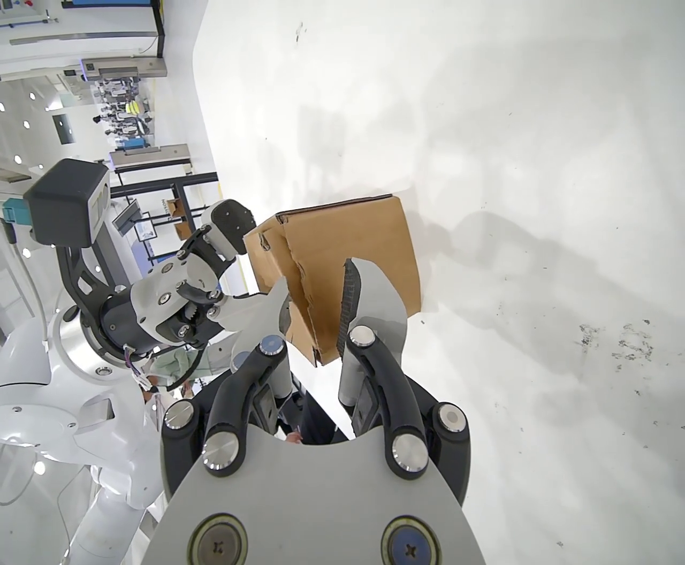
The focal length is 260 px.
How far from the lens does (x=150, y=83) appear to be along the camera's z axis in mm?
3941

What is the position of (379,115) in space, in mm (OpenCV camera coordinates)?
(35, -100, 149)

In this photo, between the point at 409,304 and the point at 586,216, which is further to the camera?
the point at 409,304

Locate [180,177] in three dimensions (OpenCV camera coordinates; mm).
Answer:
(-626, -465, 1146)

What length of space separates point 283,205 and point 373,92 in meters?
0.182

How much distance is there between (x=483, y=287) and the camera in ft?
0.430

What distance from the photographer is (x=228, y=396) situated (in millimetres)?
70

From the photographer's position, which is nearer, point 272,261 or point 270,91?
point 272,261

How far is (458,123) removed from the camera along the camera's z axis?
113 mm

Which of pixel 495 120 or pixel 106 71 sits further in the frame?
pixel 106 71

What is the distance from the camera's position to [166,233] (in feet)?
11.450

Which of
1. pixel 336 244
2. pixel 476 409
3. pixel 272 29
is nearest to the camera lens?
pixel 336 244

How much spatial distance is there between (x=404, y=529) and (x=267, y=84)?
0.322 m

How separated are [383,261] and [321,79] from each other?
0.471ft

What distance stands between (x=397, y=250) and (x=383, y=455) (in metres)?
0.115

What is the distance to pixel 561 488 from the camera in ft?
0.404

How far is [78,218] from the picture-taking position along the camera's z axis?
0.145 meters

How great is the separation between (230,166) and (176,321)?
1.038 ft

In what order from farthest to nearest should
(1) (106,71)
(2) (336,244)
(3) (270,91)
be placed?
(1) (106,71) → (3) (270,91) → (2) (336,244)

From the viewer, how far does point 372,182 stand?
175 mm

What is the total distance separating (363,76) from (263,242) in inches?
4.69

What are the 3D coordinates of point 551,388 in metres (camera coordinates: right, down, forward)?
(0.112, 0.051, 0.115)

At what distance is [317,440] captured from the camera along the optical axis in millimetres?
1087
